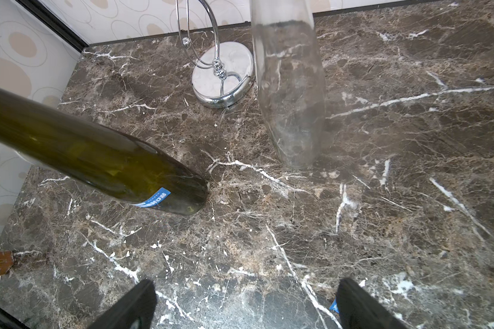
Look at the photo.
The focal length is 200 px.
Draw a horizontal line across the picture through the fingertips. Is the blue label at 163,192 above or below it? above
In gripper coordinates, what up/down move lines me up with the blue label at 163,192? down: 4.8 centimetres
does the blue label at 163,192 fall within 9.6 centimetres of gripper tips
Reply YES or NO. NO
